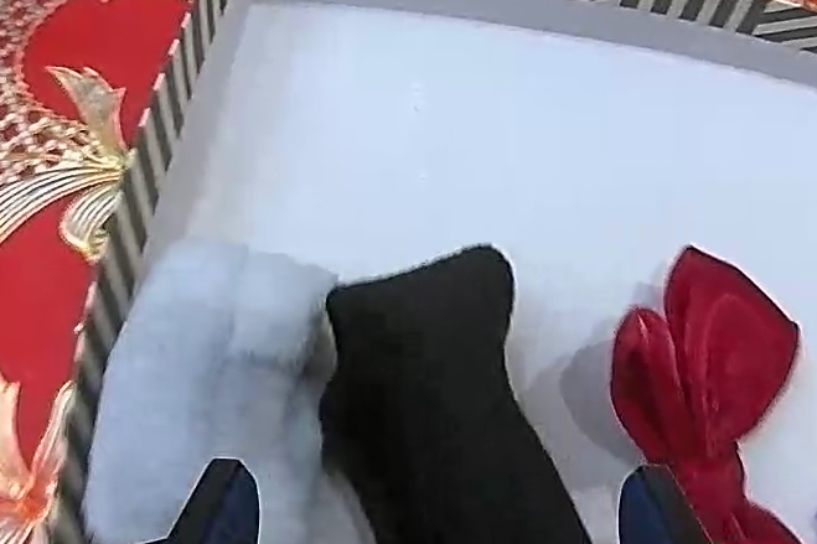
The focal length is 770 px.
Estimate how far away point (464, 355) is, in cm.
16.7
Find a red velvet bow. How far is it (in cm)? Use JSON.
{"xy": [701, 379], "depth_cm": 18.8}
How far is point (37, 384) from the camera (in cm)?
19.6
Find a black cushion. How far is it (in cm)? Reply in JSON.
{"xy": [465, 481], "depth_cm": 16.0}
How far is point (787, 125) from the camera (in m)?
0.253
